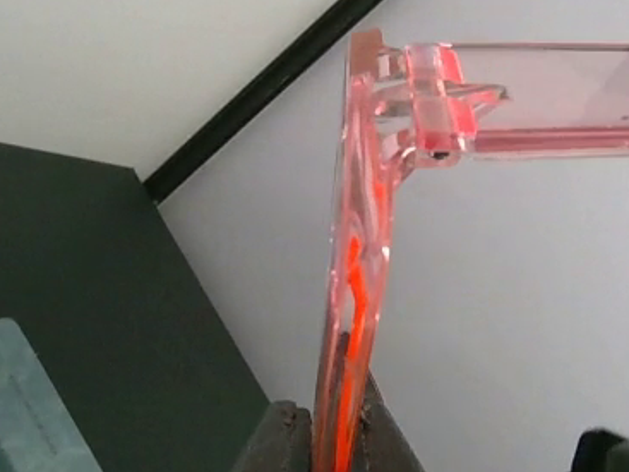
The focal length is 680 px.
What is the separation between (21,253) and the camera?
0.635 meters

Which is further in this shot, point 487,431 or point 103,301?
point 487,431

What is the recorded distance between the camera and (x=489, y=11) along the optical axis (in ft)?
2.478

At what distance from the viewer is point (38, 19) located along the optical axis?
598mm

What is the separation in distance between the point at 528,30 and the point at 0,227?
586mm

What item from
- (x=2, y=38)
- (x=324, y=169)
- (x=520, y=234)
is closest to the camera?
(x=2, y=38)

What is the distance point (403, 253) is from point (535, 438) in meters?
0.243

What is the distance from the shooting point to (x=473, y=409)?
74.3 cm

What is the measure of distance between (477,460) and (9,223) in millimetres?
541

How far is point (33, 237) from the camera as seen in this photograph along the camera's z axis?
2.172 feet

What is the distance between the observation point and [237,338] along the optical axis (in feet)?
2.825

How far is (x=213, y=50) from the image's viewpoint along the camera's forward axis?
77.3 centimetres

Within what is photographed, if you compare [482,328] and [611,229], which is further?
[482,328]

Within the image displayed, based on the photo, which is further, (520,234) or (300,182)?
(300,182)

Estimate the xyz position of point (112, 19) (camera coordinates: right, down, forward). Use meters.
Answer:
(-0.196, -0.210, 0.647)

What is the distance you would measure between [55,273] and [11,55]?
0.683ft

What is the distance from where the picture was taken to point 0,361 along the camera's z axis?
494mm

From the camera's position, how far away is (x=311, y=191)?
2.743 feet

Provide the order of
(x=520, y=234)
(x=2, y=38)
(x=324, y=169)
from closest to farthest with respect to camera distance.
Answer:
(x=2, y=38)
(x=520, y=234)
(x=324, y=169)

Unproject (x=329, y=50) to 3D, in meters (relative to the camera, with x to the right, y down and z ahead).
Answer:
(0.020, -0.232, 0.835)

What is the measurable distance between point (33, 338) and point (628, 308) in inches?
22.49

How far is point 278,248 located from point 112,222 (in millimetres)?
202

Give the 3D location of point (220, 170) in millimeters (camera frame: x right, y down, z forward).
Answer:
(-124, -87, 892)
